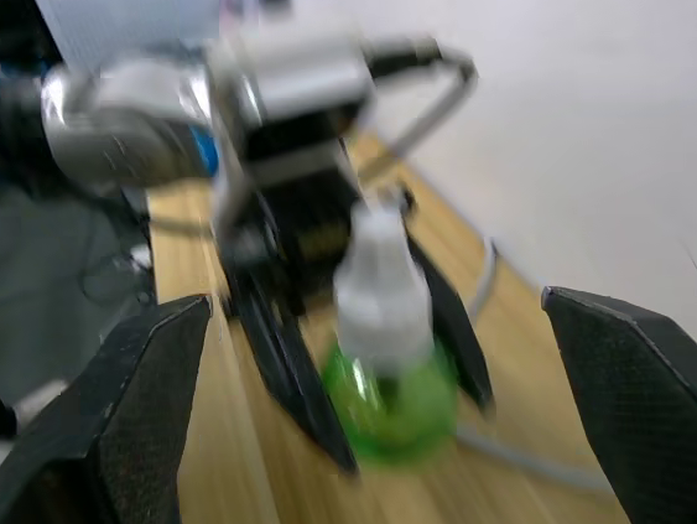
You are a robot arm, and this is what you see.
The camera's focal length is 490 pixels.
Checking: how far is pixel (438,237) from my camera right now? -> 47.9 cm
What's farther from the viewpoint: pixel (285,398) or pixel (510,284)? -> pixel (510,284)
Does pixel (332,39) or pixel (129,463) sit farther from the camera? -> pixel (332,39)
